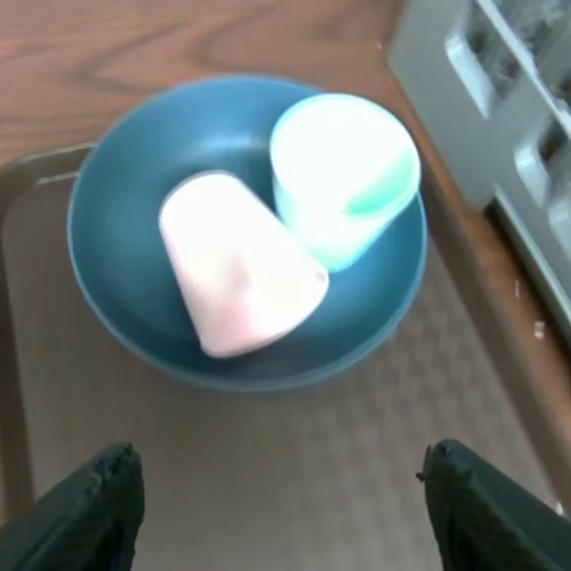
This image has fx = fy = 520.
How far must the fingertips go to be at the brown tray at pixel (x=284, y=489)? Use centimeters.
20.1
